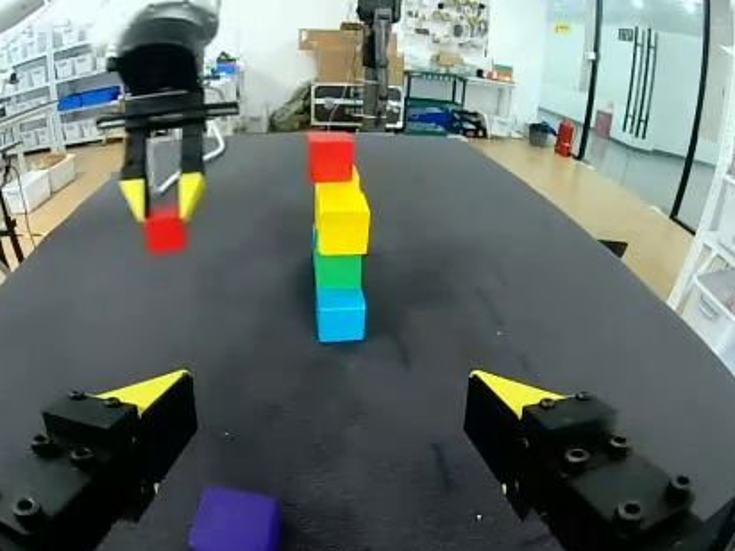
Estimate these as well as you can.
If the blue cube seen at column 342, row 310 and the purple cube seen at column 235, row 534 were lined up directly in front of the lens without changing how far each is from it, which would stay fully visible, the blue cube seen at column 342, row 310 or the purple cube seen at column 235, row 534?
The purple cube.
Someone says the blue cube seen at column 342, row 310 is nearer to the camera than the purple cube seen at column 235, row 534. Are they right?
No.
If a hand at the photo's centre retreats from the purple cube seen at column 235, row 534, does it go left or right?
Right.
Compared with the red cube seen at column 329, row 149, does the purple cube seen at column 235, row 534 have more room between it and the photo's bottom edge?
No.
